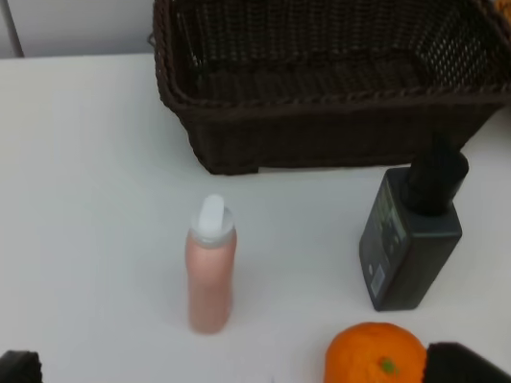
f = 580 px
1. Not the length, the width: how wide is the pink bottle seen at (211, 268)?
I'd estimate 1.2 inches.
